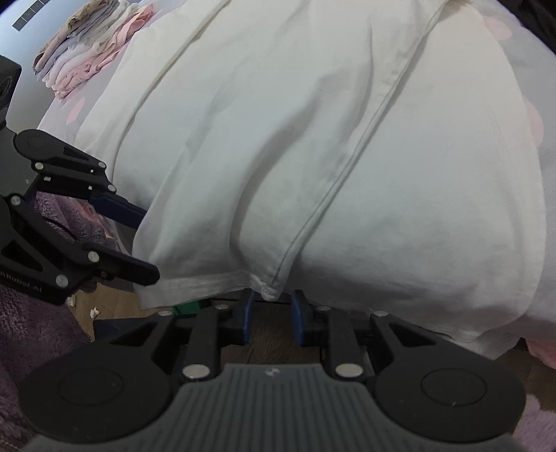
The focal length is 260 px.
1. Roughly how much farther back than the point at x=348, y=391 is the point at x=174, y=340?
31 mm
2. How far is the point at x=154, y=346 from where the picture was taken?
63 mm
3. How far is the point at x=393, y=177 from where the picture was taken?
138 mm
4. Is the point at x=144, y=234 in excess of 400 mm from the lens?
No
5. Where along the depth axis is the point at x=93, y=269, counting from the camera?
116 mm
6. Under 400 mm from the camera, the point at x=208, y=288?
Yes
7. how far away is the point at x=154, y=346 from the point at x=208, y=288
117 mm
